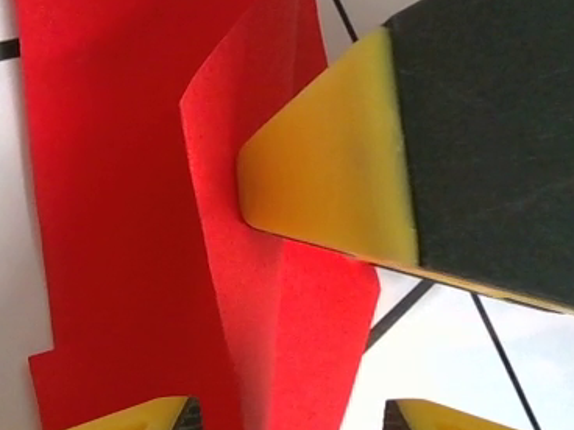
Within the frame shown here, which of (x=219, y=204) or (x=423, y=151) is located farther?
(x=219, y=204)

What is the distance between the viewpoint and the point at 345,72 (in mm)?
93

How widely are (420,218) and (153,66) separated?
0.08 m

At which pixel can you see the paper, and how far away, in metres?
(124, 136), 0.135 metres

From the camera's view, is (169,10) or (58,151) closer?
(58,151)

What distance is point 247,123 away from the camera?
12.1 cm

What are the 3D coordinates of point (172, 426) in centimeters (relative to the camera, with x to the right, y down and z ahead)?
(-1.5, 2.8, 8.1)

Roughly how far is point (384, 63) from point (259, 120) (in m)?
0.04

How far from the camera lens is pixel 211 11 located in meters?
0.16

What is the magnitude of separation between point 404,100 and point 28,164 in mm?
75

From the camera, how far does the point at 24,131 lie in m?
0.12

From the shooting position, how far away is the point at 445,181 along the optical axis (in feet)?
0.28

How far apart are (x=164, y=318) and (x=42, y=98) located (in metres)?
0.05

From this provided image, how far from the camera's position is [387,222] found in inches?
3.47

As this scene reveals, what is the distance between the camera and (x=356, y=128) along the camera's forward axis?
3.61 inches

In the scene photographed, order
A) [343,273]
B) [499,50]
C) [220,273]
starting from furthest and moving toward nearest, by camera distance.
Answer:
[343,273]
[220,273]
[499,50]

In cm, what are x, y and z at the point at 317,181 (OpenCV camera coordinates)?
(0.5, -0.5, 9.8)

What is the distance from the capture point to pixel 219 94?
0.12 metres
